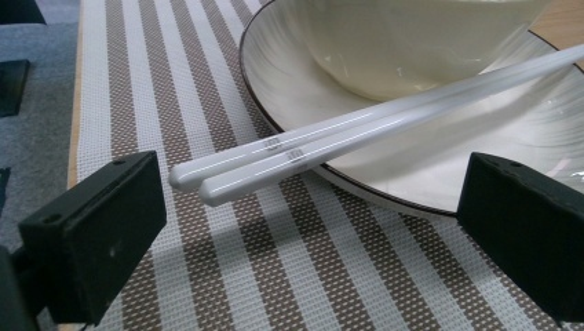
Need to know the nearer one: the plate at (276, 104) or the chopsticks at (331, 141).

Closer: the chopsticks

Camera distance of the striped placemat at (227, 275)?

I'd estimate 109mm.

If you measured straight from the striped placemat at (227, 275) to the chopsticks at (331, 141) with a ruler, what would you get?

The distance is about 61mm.

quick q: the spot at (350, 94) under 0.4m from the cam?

Yes

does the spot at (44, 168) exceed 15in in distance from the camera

Yes

